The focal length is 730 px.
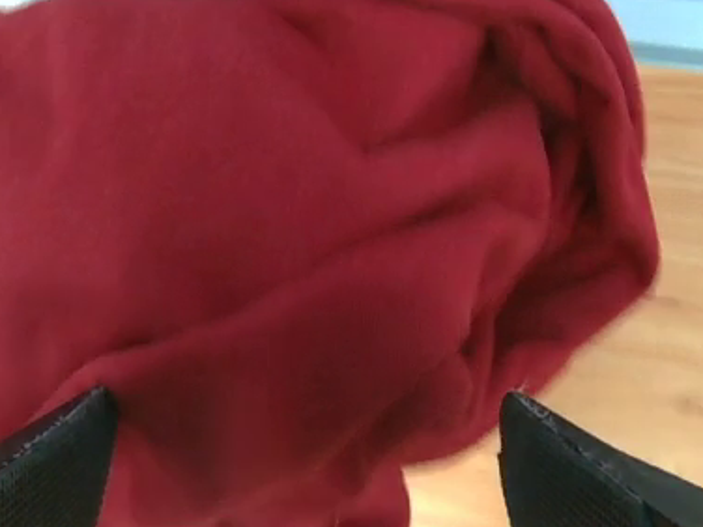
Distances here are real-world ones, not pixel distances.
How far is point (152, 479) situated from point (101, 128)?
0.075 metres

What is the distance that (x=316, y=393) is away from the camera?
0.490 feet

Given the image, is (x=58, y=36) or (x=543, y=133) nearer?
(x=58, y=36)

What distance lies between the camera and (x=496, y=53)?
7.16 inches

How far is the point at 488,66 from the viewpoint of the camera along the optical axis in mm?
182

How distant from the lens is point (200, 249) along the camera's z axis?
0.148 meters

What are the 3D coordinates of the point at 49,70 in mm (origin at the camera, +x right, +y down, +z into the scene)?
(-64, -41, 154)

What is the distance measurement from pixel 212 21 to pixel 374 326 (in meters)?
0.072

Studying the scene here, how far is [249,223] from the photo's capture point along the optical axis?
0.487ft

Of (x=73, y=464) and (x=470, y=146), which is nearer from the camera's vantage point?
(x=73, y=464)

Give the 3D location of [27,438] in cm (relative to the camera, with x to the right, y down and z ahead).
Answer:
(-5.1, 2.7, 11.0)

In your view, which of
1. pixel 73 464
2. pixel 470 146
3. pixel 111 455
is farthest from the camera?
pixel 470 146

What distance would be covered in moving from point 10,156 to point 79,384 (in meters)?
0.050

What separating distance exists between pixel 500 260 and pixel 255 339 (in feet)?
0.199

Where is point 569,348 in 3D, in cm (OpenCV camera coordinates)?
(5.8, 2.3, 19.9)

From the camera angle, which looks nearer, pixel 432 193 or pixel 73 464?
pixel 73 464

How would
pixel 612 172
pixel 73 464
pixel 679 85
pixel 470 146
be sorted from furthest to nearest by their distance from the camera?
pixel 679 85 > pixel 612 172 > pixel 470 146 > pixel 73 464

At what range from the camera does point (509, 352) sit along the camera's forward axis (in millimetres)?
194

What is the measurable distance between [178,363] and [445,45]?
0.093 meters

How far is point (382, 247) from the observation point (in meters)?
0.149

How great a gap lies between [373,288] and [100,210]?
58 mm

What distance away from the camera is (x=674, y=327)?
288 millimetres

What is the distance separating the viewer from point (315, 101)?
0.513 ft
